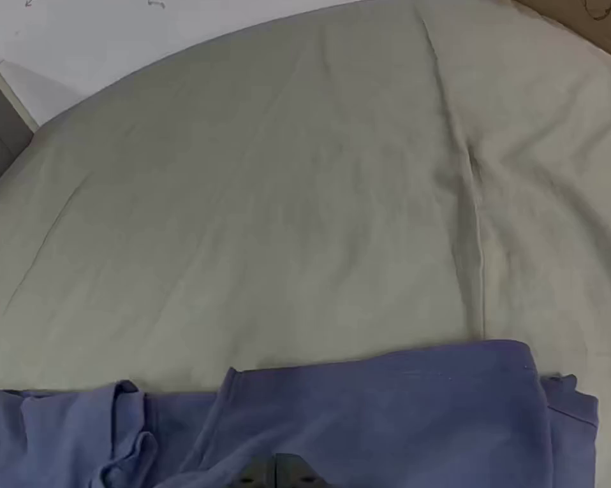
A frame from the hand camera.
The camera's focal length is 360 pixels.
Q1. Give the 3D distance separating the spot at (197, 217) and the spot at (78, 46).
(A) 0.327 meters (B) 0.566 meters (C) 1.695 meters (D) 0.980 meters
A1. D

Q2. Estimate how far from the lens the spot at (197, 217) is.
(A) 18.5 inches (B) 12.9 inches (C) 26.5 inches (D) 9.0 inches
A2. B

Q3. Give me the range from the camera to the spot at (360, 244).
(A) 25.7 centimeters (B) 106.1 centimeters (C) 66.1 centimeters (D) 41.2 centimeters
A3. A

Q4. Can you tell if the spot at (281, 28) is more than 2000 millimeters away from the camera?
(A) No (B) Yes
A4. A

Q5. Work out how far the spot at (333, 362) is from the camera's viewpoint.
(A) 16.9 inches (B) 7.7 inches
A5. B

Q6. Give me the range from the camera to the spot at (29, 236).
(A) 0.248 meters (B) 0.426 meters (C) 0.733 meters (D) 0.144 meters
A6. B

